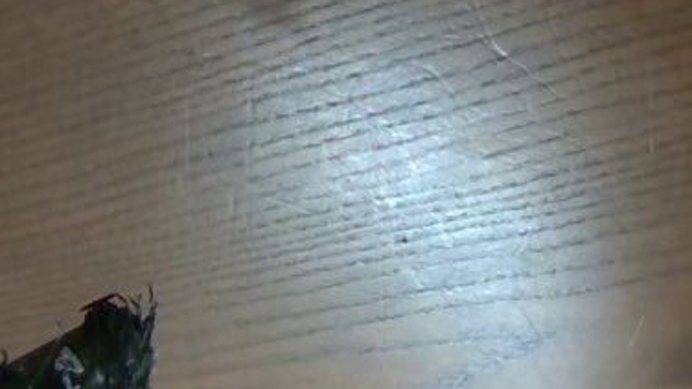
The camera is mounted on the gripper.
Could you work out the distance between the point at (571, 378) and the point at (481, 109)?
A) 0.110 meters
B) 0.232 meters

A

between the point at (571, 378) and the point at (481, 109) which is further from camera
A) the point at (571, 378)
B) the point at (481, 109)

A

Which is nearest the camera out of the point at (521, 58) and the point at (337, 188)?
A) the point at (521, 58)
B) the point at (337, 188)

A

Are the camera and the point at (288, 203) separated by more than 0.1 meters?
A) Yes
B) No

A

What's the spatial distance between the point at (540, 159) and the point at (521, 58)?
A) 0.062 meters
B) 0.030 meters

B

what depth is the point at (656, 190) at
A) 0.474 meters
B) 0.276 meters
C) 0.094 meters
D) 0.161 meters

D

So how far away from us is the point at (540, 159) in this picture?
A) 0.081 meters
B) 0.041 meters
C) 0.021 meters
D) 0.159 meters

D

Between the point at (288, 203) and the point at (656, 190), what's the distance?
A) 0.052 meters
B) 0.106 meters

B

